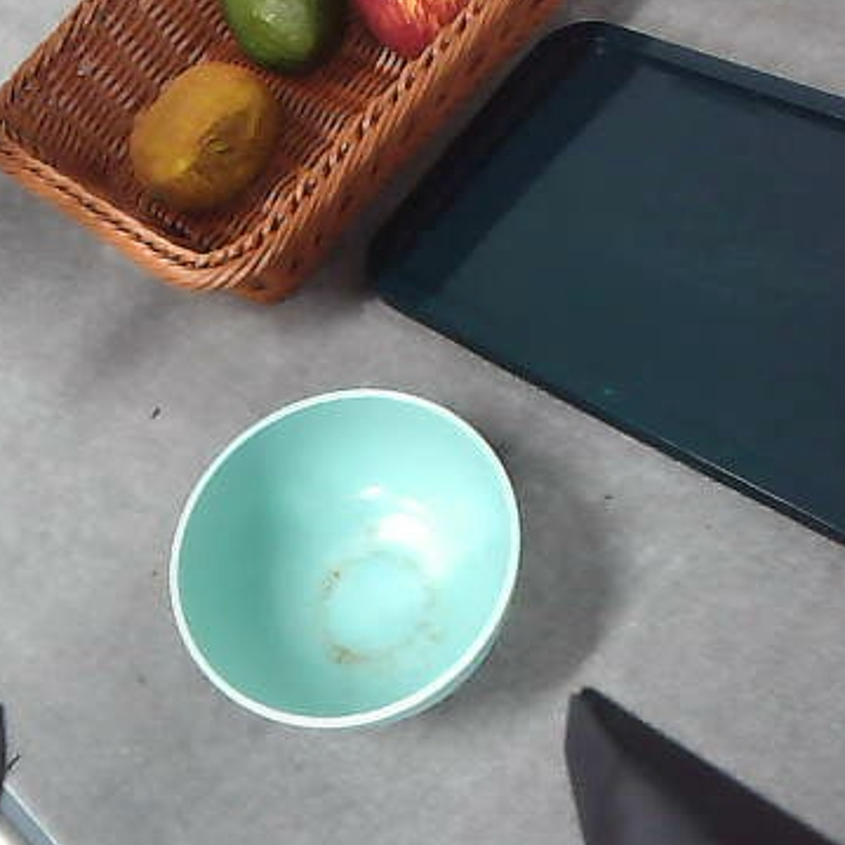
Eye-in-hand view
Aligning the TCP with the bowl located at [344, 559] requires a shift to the right.
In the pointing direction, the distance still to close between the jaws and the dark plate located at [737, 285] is 29.5cm.
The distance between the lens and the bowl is 40.8cm.
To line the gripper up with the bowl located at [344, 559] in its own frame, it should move 2.3cm to the right and 10.7cm down.
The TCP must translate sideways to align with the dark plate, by 17.0cm to the right.
